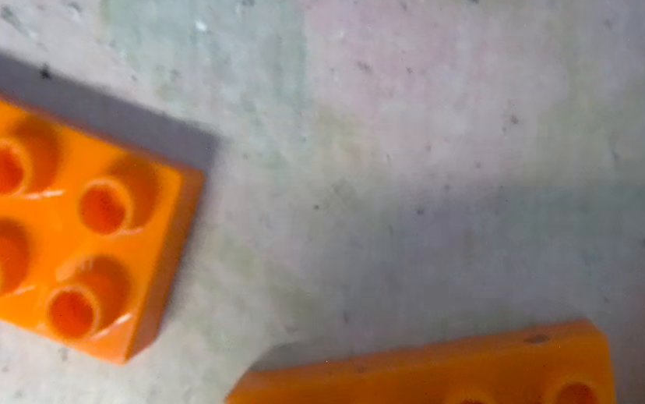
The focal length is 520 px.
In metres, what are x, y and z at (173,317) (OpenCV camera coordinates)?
(-0.026, 0.020, 0.101)

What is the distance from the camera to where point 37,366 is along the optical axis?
0.350ft

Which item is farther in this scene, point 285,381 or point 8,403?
point 8,403

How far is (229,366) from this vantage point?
100 millimetres

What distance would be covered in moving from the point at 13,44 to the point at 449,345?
91 millimetres

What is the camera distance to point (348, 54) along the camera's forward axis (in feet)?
0.299

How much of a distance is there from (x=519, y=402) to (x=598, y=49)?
0.056 metres

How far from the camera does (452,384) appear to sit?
8.0 cm

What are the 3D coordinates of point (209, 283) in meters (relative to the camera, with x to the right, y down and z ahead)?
(-0.019, 0.014, 0.099)

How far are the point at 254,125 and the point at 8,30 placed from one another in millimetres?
46

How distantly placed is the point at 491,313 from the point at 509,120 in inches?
1.26

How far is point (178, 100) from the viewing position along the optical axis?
0.097m

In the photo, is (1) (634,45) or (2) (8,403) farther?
(2) (8,403)

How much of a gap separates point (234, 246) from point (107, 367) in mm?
32

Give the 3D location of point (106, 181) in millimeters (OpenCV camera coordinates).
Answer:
(-32, -3, 85)

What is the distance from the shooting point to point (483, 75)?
0.286 feet

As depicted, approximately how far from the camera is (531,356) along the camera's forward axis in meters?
0.077

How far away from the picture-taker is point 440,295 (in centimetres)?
9.2

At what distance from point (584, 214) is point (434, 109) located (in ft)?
0.103

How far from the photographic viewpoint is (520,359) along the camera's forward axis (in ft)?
0.255
